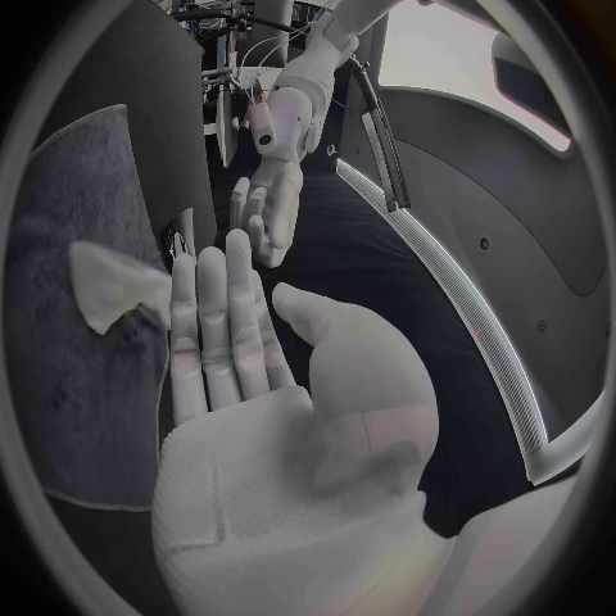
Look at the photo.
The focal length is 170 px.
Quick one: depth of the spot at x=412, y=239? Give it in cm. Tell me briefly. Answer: 124.1 centimeters from the camera.
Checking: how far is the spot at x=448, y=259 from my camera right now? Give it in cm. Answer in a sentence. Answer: Its depth is about 97.2 centimeters.
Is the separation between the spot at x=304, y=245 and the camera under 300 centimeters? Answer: Yes
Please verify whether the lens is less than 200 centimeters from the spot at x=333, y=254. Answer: Yes
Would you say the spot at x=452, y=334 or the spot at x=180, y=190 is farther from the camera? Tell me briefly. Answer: Looks like the spot at x=452, y=334.
